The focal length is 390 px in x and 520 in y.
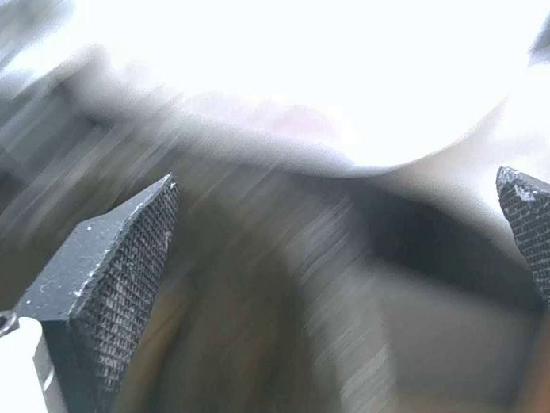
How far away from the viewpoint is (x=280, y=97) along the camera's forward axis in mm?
529

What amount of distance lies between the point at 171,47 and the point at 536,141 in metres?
0.55

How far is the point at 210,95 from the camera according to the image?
53.6cm

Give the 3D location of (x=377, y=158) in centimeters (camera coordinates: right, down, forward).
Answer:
(14.1, -4.9, 51.8)

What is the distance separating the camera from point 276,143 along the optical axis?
552 mm

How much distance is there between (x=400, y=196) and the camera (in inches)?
23.40

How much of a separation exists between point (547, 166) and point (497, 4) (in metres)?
0.23

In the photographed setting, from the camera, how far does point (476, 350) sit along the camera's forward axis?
25.73 inches

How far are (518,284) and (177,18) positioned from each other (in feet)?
2.03

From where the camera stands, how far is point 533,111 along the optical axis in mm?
555

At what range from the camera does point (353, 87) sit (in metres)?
0.52

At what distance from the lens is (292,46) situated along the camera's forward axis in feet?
1.69

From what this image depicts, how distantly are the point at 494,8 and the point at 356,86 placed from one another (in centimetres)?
19.3

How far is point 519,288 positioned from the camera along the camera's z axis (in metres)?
0.62

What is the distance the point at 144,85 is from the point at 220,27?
0.12 metres

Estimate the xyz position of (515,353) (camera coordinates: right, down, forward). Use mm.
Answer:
(420, 193, 651)

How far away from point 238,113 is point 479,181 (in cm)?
38.0

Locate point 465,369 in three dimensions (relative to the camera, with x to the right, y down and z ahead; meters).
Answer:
(0.335, 0.214, 0.663)
